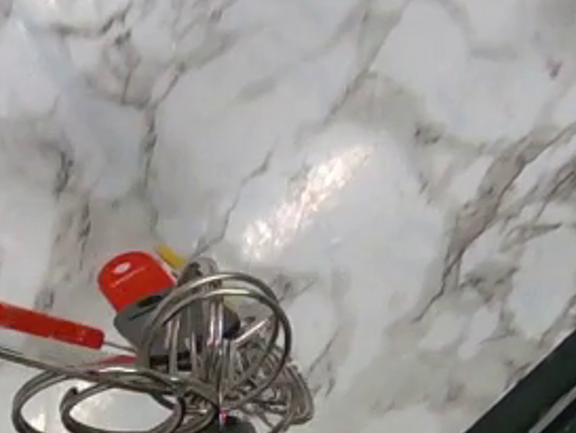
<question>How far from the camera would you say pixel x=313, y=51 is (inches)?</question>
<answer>13.4</answer>
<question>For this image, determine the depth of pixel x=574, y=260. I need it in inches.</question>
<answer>15.5</answer>
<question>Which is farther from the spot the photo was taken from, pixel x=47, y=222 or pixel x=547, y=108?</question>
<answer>pixel x=547, y=108</answer>
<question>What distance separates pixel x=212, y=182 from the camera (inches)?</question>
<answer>12.9</answer>
